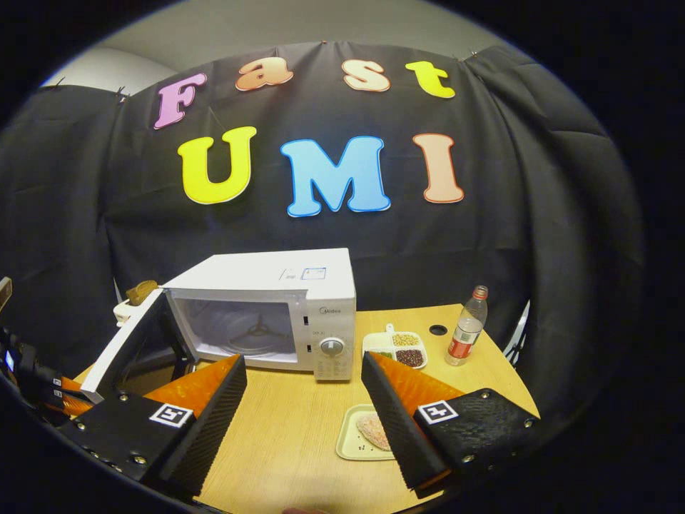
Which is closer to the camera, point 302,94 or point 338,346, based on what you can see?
point 338,346

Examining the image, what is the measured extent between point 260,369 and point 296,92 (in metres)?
0.991

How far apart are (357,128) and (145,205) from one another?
869 millimetres

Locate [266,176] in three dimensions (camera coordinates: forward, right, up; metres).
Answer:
(0.674, -0.239, 0.302)

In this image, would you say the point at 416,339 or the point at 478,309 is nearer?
the point at 478,309

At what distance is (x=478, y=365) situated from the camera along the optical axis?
43.3cm

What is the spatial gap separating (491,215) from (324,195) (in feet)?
2.121

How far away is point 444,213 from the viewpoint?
751 millimetres

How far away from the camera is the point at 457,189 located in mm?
734

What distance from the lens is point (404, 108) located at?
0.653 metres

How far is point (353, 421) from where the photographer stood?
1.039 ft

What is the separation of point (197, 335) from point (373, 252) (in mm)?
606

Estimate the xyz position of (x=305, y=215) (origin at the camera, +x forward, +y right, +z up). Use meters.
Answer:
(0.721, -0.119, 0.152)

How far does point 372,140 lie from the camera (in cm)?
67.6

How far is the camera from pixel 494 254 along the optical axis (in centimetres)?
77.2

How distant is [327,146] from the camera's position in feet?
2.197

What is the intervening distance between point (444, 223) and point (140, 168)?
3.977ft

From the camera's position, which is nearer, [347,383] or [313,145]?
[347,383]

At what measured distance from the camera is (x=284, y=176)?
0.681 meters

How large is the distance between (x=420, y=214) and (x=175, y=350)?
0.853 m

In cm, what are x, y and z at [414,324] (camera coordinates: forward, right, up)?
(64.6, 22.8, -22.9)

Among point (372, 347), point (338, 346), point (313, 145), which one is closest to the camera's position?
point (338, 346)

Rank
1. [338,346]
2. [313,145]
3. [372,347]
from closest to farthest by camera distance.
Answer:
1. [338,346]
2. [372,347]
3. [313,145]
